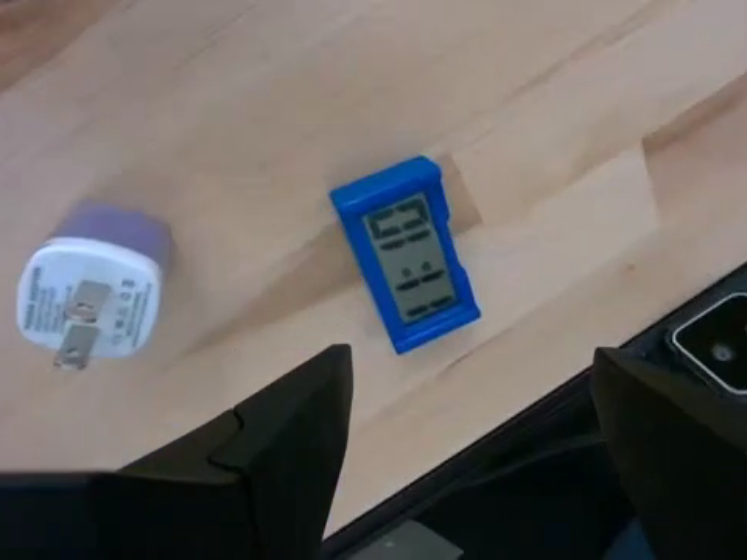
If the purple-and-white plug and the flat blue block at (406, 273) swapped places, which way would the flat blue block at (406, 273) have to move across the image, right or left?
left
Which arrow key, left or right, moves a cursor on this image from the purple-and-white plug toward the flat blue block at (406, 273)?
right
